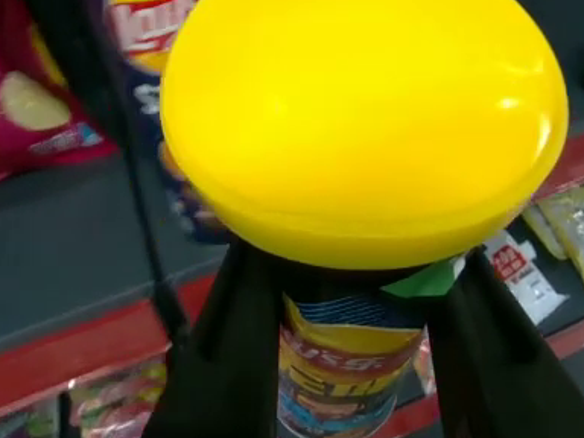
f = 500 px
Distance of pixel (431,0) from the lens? The depth is 7.3cm.
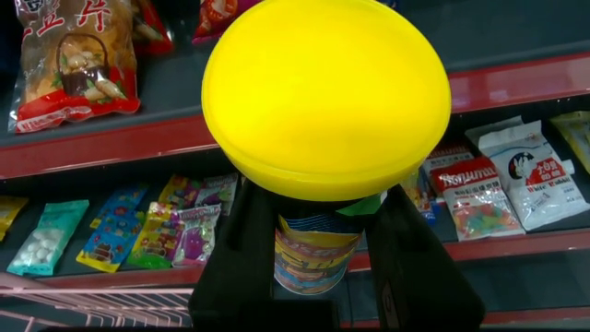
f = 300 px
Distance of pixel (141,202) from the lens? The depth is 79.5cm.
